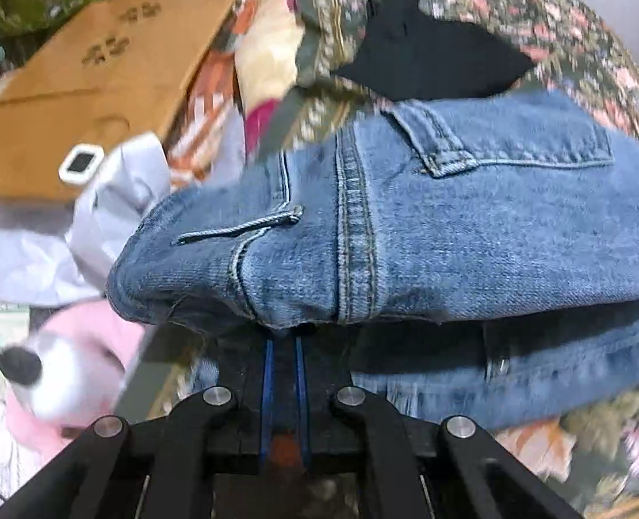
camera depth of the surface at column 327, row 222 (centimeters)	9.7
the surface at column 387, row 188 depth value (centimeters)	10.1
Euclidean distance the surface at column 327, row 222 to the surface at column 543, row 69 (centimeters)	37.4
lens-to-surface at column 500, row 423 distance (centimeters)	11.1
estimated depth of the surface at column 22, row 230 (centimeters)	30.9
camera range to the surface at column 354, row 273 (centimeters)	8.8
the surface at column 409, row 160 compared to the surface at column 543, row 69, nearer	surface at column 409, row 160
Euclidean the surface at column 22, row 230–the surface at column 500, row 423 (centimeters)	47.4
